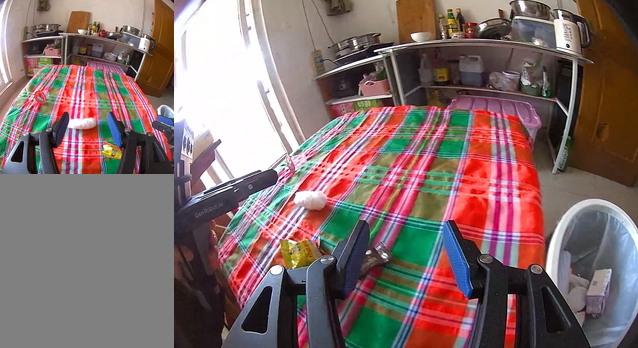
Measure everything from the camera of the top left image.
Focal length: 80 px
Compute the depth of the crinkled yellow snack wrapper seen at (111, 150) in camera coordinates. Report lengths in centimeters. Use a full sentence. Looking through the camera, the crinkled yellow snack wrapper seen at (111, 150) is about 12.5 centimeters away.
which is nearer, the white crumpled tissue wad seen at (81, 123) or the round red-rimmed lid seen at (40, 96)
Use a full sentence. Of the two, the white crumpled tissue wad seen at (81, 123) and the round red-rimmed lid seen at (40, 96), the one nearest the camera is the white crumpled tissue wad.
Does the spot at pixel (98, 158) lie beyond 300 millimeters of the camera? No.
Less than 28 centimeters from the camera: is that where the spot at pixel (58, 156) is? Yes.
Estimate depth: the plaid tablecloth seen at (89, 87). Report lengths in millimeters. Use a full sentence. Looking through the camera, the plaid tablecloth seen at (89, 87) is about 348 millimeters away.
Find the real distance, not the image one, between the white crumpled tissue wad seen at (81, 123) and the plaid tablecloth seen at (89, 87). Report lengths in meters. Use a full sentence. In the real scene, the white crumpled tissue wad seen at (81, 123) and the plaid tablecloth seen at (89, 87) are separated by 0.185 meters, point to point.
